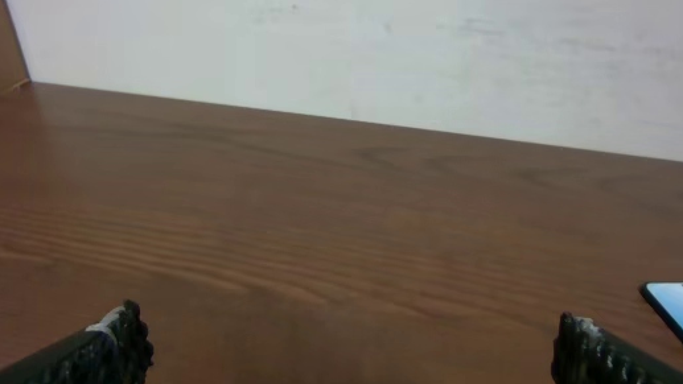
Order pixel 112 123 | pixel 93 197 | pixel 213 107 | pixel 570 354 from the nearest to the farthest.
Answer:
pixel 570 354 < pixel 93 197 < pixel 112 123 < pixel 213 107

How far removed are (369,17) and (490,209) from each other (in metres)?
0.287

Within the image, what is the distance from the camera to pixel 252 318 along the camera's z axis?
308mm

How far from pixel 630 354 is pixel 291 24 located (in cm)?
56.3

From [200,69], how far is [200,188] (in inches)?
9.70

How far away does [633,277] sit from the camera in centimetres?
37.0

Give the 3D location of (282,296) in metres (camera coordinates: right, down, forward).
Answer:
(-0.045, 0.079, 0.328)

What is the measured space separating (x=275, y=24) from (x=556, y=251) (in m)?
0.436

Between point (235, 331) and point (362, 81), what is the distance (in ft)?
1.307

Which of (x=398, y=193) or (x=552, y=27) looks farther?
(x=552, y=27)

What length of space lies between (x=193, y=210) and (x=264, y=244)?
88mm

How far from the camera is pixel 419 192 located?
0.470 meters

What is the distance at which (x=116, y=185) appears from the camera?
44.0 cm

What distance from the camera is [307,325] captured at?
30.6cm

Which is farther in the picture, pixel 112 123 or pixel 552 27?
pixel 112 123

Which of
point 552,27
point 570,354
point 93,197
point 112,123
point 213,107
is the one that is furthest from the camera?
point 213,107

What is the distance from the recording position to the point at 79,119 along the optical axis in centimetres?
56.4

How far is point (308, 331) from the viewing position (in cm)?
30.1

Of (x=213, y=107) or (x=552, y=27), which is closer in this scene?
(x=552, y=27)

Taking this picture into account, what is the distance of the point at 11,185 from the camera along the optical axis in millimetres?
428

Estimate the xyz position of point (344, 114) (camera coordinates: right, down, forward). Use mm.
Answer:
(4, -112, 620)

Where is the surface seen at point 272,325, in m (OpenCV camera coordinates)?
(-0.048, 0.094, 0.303)

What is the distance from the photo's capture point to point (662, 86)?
0.540 metres
